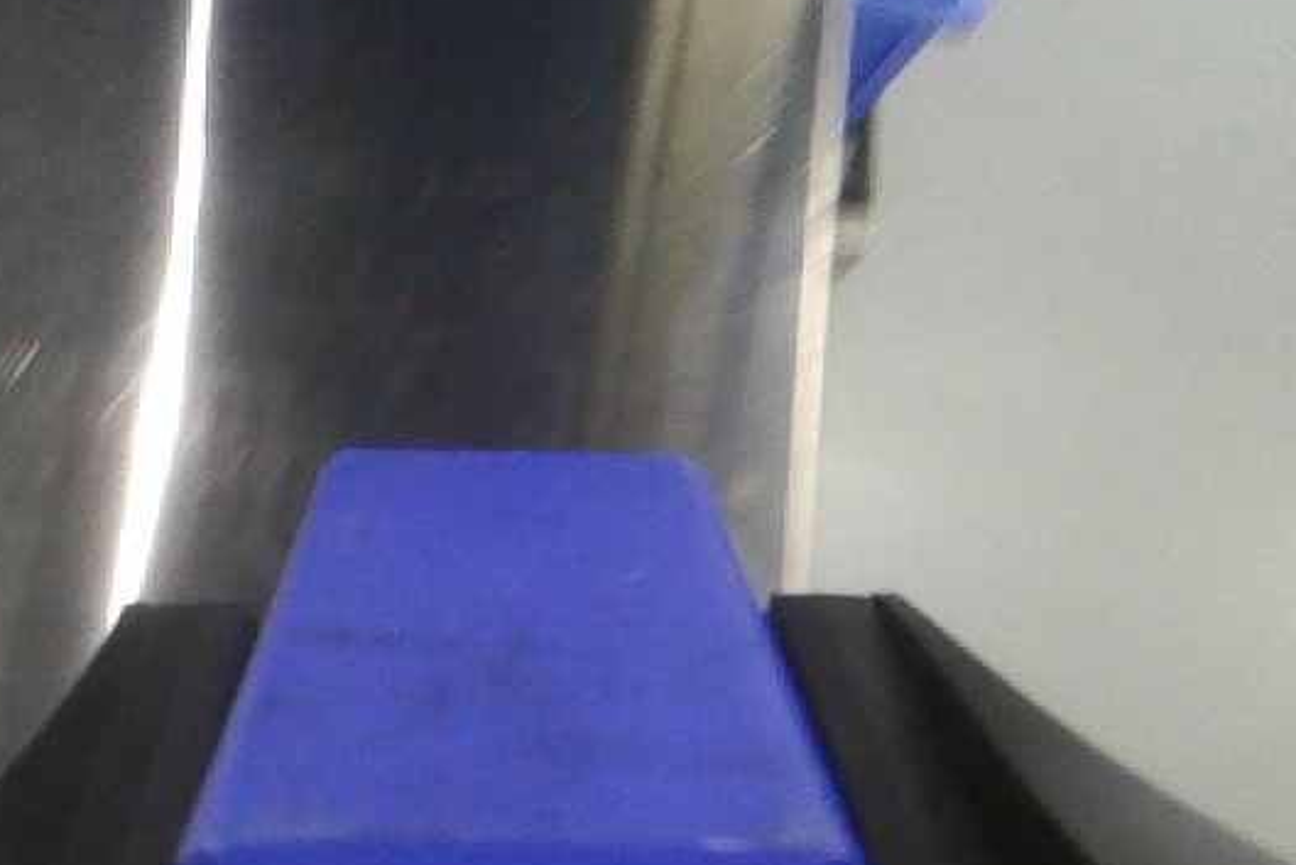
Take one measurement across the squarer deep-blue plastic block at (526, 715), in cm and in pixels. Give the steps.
True size: about 4.2 cm
Endpoints: (231, 715), (802, 715)
Size in pixels = 802 - 231 = 571 px
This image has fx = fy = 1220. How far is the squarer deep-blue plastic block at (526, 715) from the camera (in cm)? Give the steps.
Distance = focal length * true size / size in pixels = 1220 * 4.2 / 571 = 9.0 cm
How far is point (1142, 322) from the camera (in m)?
1.204
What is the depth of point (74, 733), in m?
0.091
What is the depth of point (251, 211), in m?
0.295
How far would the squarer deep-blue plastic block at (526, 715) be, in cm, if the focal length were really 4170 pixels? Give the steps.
Distance = focal length * true size / size in pixels = 4170 * 4.2 / 571 = 30.7 cm
